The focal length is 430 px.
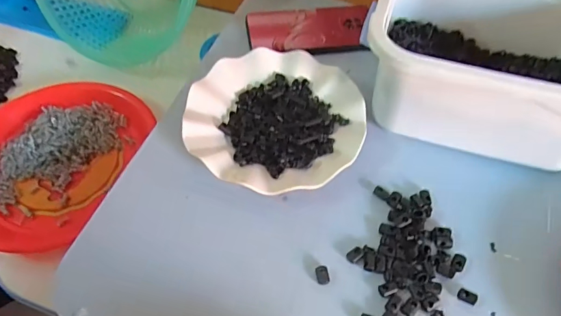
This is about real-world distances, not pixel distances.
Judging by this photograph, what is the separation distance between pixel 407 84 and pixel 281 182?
0.483 ft

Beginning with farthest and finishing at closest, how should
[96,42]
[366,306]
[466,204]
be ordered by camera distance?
[96,42]
[466,204]
[366,306]

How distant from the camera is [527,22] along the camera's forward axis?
473 millimetres

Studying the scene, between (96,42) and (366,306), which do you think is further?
(96,42)

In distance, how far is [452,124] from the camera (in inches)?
16.31

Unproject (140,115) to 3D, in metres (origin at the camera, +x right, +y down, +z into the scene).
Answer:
(-0.176, -0.054, 0.535)

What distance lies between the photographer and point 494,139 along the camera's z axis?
16.09 inches

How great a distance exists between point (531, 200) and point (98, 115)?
50.1 centimetres

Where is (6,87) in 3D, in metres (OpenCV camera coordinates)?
(-0.369, -0.094, 0.573)

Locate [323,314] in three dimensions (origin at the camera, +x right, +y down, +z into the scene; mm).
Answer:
(35, 130, 352)

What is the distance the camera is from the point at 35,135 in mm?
503

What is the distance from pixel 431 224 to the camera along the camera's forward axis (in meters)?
0.400

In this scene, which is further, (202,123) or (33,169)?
(33,169)

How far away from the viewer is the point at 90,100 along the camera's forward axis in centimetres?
54.9

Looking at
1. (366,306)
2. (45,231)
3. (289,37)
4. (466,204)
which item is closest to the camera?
(366,306)

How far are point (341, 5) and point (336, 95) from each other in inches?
6.97

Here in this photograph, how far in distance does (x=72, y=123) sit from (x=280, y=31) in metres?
0.279

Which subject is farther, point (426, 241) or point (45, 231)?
point (45, 231)

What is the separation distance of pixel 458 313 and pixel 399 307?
5.0 centimetres

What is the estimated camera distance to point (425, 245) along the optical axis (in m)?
0.381

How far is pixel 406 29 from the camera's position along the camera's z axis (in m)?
0.475

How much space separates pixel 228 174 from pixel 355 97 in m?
0.161

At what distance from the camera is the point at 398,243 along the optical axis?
15.13 inches
